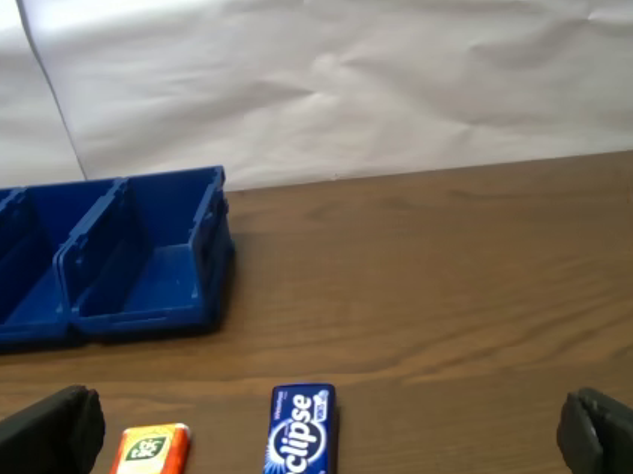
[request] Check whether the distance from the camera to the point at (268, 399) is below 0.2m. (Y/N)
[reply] N
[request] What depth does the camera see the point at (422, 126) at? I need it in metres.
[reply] 0.592m or so.
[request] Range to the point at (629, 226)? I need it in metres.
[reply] The depth is 0.463m.
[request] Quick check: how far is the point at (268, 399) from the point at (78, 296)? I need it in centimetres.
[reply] approx 16.4cm
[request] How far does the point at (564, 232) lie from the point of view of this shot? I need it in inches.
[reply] Depth: 18.4in.
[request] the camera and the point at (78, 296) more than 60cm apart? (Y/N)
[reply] N
